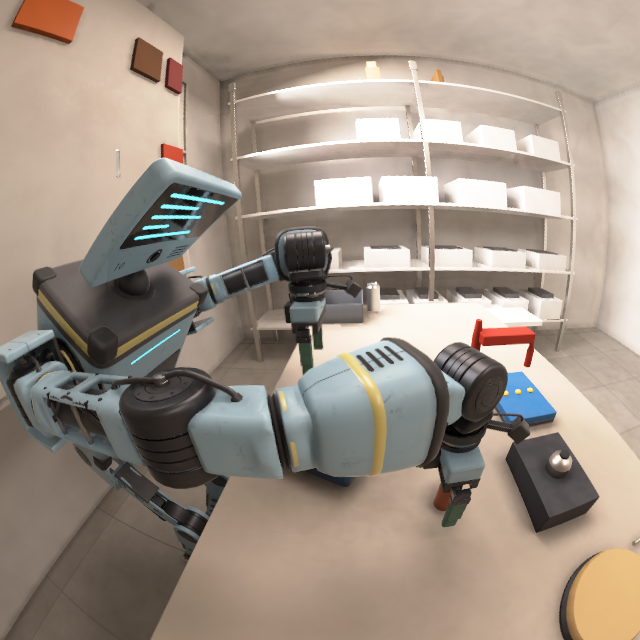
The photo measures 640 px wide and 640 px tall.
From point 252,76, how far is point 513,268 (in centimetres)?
315.6

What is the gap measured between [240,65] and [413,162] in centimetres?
201.3

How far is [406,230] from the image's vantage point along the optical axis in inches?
94.85

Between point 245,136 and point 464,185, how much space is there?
2.116 m

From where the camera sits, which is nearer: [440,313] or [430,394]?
[430,394]

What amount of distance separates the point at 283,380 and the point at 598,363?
2914 millimetres

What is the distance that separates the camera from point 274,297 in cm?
283.1

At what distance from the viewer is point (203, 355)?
2.202m

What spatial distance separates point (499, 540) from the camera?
0.833ft

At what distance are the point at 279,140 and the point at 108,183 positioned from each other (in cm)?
197.0

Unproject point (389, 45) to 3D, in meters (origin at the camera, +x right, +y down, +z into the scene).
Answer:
(0.657, -2.594, 1.588)

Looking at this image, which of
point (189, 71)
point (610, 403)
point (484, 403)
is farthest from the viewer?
point (189, 71)

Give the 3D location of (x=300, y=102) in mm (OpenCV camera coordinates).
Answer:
(-170, -1896, 1856)

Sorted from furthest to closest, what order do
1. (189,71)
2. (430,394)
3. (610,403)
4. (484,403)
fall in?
(189,71)
(610,403)
(484,403)
(430,394)

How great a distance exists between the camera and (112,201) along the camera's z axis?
2.675 feet

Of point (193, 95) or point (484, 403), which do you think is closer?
point (484, 403)

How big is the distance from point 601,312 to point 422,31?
3769 mm

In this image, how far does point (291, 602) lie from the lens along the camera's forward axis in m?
0.221

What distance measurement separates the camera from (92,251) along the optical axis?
11.04 inches

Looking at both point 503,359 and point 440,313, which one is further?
point 440,313

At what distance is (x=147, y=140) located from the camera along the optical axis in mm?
937

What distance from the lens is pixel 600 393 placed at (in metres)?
1.279

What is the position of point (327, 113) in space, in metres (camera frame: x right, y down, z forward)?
(0.072, -1.983, 2.108)
